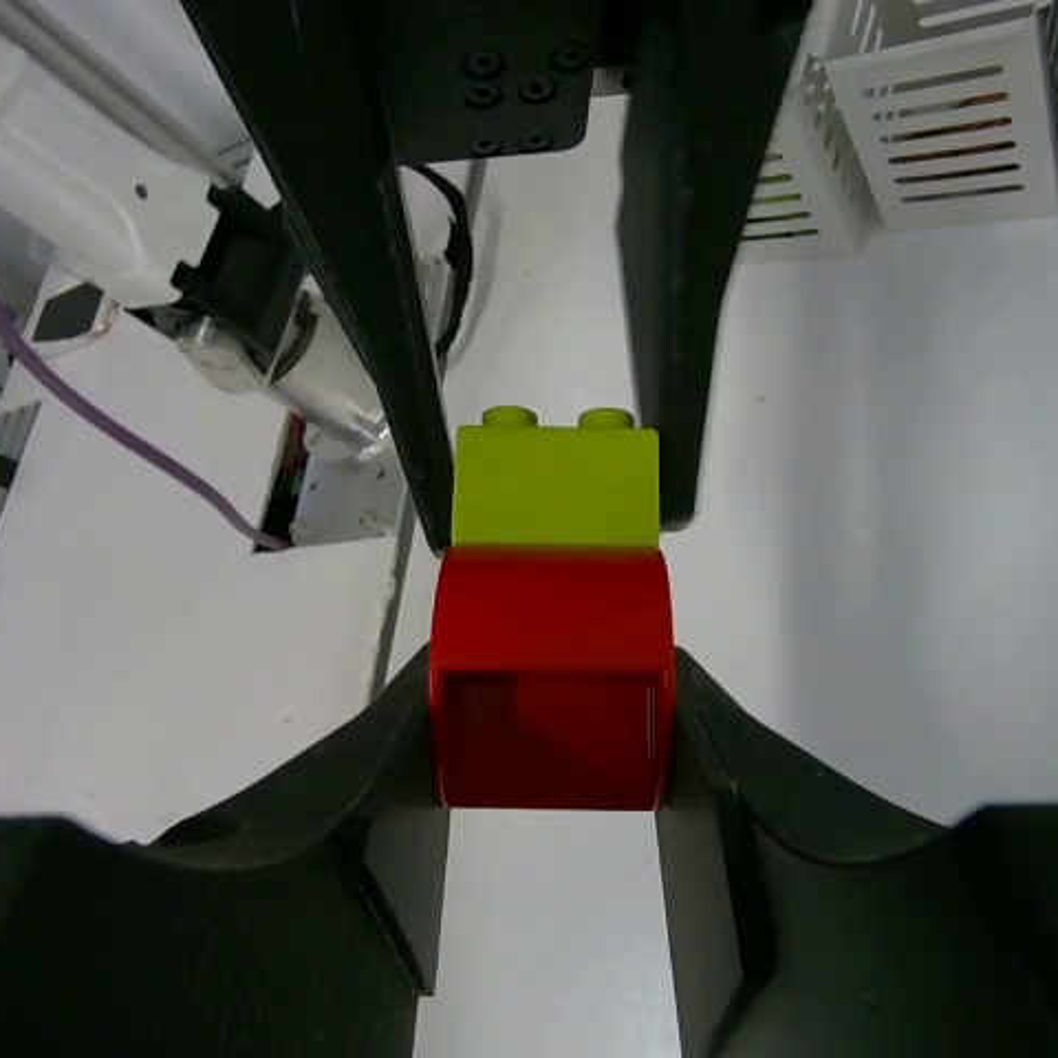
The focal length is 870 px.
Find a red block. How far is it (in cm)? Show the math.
Pixel: (549, 640)
Edges: (552, 552), (552, 807)
Apparent size = 807 - 552 = 255 px
Real size ≈ 3.6 cm
Depth = focal length * real size / apparent size = 870 * 3.6 / 255 = 12.3 cm
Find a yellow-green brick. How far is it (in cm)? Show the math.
Pixel: (536, 486)
Edges: (457, 477), (657, 477)
Apparent size = 657 - 457 = 200 px
Real size ≈ 3.1 cm
Depth = focal length * real size / apparent size = 870 * 3.1 / 200 = 13.5 cm
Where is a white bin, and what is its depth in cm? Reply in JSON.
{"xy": [946, 87], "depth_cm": 32.2}
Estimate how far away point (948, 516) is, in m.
0.349
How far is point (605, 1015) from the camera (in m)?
0.351
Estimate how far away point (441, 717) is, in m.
0.116
